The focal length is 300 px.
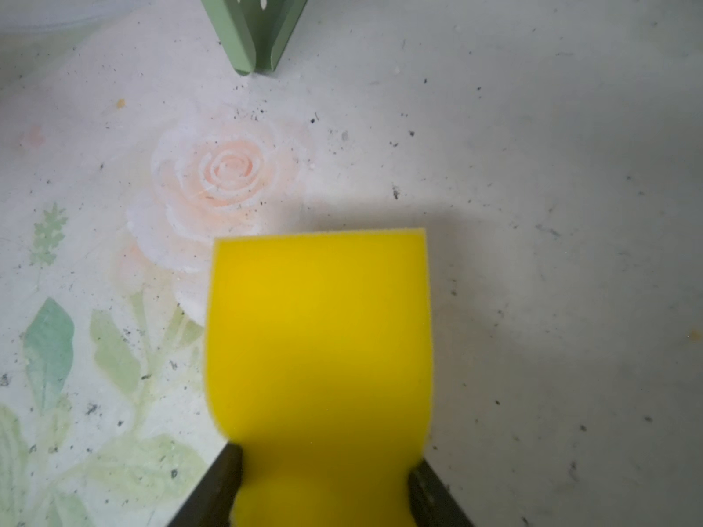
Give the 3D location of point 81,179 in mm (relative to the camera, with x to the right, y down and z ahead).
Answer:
(-157, -46, 158)

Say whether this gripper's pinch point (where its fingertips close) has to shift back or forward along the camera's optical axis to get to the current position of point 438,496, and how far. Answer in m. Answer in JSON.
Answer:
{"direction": "back", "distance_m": 0.025}

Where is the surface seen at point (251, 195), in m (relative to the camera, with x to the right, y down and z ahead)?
(-0.053, -0.033, 0.151)

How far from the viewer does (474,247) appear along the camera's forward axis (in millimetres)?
141

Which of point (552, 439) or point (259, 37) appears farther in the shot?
point (259, 37)

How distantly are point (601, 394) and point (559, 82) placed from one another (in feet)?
0.436

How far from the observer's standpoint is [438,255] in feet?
0.460

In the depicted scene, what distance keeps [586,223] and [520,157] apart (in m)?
0.039

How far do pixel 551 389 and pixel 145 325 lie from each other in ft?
0.605

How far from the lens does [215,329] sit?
89 mm

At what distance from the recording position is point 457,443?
0.400 feet

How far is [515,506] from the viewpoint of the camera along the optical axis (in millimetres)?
117

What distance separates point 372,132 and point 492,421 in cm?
13.4

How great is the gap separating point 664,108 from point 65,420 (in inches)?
12.27

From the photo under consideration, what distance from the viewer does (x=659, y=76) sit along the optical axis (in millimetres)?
157

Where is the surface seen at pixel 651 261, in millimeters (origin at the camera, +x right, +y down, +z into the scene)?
(122, -1, 137)

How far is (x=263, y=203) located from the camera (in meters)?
0.149

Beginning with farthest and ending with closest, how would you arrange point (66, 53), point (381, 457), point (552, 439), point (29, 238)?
point (66, 53), point (29, 238), point (552, 439), point (381, 457)

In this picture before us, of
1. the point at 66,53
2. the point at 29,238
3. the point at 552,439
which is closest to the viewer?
the point at 552,439

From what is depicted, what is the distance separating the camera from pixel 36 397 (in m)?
0.130

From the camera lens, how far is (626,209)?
5.61 inches

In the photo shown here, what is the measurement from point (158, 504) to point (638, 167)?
9.99 inches

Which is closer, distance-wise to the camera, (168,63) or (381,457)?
(381,457)

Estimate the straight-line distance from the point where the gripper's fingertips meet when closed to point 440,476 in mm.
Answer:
60

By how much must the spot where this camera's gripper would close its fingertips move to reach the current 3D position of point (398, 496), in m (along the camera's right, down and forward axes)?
(0.024, 0.002, -0.014)

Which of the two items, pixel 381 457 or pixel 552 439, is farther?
pixel 552 439

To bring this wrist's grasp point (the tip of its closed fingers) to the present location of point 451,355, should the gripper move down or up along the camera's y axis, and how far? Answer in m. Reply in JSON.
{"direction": "up", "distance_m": 0.018}
